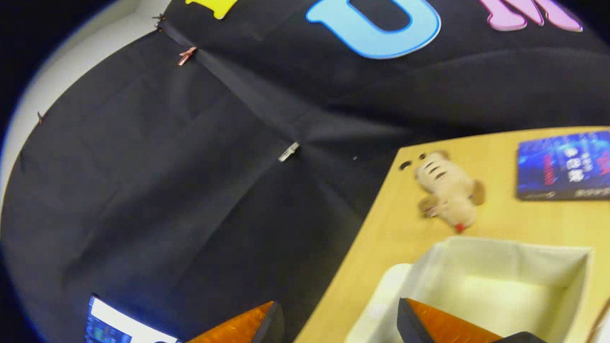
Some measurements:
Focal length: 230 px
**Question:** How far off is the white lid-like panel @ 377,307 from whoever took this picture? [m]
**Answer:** 0.400 m

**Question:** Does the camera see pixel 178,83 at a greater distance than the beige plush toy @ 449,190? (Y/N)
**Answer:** Y

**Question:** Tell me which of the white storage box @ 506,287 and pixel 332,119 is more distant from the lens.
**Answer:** Pixel 332,119

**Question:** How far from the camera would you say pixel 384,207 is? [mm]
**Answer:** 680 mm

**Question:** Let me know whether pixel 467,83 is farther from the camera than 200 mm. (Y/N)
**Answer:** Y

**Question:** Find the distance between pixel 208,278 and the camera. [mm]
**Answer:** 798 mm

